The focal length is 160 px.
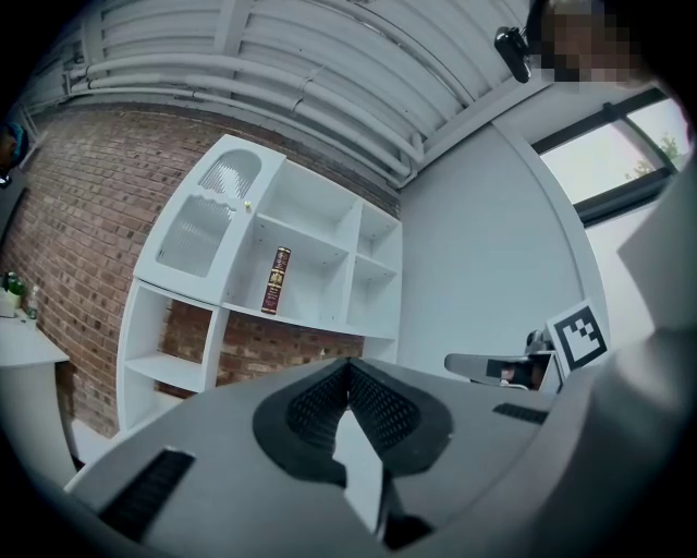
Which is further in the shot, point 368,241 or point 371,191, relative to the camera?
point 371,191

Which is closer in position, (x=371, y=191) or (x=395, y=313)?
(x=395, y=313)

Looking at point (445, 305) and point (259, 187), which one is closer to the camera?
point (259, 187)

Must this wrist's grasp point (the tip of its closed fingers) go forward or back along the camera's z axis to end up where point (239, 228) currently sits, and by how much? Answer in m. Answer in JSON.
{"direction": "forward", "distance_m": 0.337}

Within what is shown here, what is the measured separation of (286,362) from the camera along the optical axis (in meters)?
0.717

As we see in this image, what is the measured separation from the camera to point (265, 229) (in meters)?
0.577

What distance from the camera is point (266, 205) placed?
655 millimetres

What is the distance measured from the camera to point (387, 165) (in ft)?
3.741

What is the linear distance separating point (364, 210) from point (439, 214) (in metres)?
0.635

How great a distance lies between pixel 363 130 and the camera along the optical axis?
1.059 meters

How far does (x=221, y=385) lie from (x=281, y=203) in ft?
3.060

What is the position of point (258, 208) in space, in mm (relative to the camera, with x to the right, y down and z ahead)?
(-321, -247, 518)

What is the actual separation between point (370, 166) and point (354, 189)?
0.243 m

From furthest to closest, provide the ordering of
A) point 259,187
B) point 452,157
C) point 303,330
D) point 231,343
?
point 452,157 → point 303,330 → point 231,343 → point 259,187

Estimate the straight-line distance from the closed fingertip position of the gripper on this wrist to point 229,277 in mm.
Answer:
478

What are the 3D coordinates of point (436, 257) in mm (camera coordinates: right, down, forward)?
(585, -135, 1021)

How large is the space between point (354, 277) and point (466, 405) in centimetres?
89.6

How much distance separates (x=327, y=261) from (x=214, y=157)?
0.648m

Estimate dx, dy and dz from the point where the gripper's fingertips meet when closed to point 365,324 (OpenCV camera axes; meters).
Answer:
(0.085, 0.208, 0.793)

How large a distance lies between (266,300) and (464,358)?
49.1 cm

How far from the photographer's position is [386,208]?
1.360 metres

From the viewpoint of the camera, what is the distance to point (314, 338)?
813 mm

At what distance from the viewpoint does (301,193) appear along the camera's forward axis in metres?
0.771

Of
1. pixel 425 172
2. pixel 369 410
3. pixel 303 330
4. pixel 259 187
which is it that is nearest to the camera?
pixel 369 410

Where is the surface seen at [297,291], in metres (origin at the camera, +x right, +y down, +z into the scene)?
(-0.243, 0.065, 0.762)

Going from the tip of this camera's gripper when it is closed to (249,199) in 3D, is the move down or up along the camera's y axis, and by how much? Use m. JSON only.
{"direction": "up", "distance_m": 0.318}

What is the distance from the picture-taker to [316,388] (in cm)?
6.9
